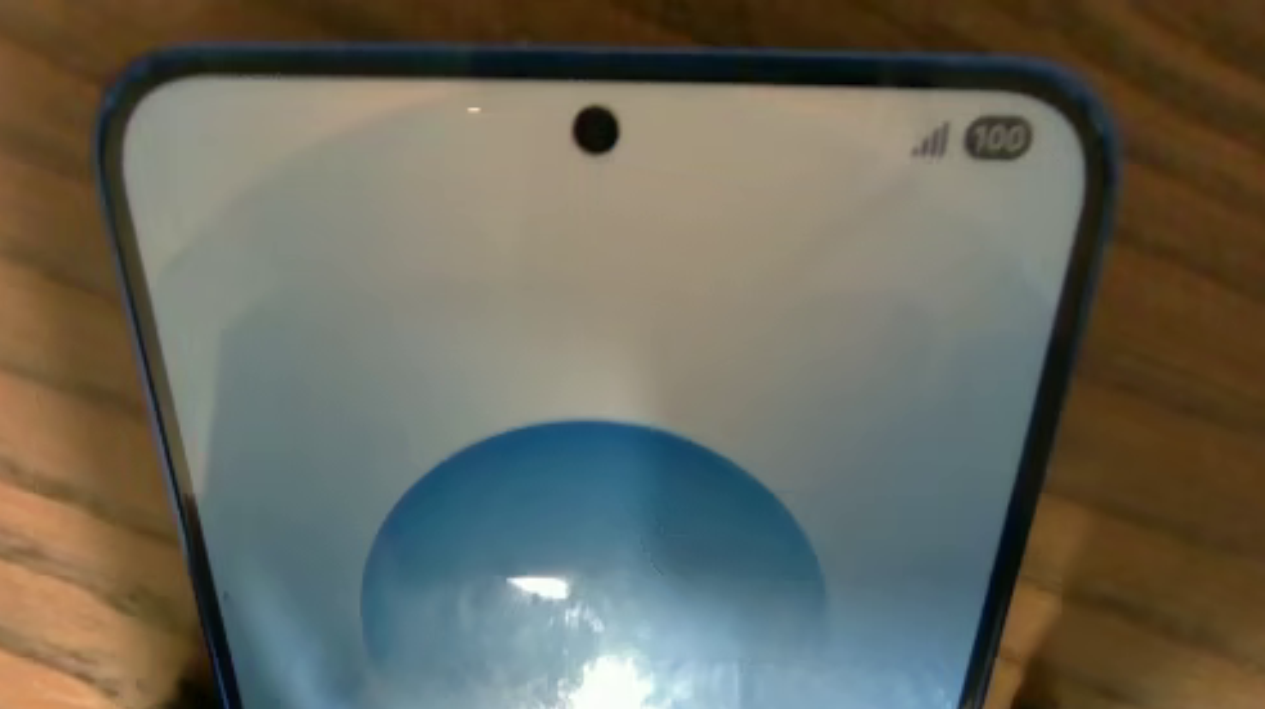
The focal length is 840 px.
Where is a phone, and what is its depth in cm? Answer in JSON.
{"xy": [605, 319], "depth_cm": 6.8}
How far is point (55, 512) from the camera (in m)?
0.08
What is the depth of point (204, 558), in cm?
8.1
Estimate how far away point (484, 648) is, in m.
0.08
